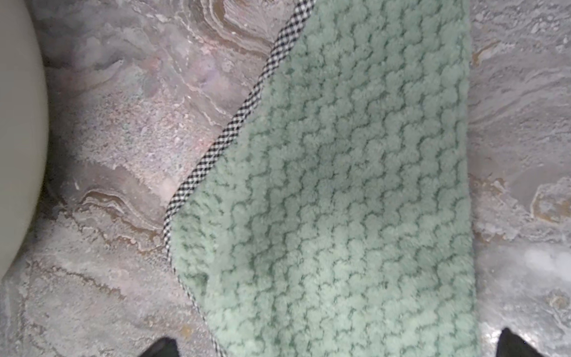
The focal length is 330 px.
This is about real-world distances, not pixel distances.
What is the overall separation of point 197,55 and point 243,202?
0.08 metres

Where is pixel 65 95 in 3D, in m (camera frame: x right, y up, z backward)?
(-0.130, 0.047, -0.224)

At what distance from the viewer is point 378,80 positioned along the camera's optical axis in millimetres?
141

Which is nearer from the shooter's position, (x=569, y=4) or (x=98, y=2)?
(x=569, y=4)

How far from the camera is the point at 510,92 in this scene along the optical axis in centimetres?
12.4

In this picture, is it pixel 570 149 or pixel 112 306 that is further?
pixel 112 306

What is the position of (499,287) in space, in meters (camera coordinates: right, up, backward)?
(0.095, -0.045, -0.131)

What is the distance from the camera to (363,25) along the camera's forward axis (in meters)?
0.14

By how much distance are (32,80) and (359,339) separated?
201 millimetres

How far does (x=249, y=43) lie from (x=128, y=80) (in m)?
0.08

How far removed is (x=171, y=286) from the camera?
0.663 ft

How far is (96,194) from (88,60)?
7.4 cm

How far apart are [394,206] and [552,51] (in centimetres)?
8.9

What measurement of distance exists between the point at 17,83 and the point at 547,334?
26.8 centimetres

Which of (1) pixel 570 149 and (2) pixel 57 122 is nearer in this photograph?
(1) pixel 570 149

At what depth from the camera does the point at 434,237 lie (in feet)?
0.45

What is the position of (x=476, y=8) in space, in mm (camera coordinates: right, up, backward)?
(82, 69, -127)

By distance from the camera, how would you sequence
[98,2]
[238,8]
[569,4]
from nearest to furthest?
1. [569,4]
2. [238,8]
3. [98,2]

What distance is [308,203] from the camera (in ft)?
0.51

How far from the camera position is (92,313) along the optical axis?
0.23 m

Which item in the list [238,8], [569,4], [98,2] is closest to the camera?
[569,4]

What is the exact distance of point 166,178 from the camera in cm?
19.8

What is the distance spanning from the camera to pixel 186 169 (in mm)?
192
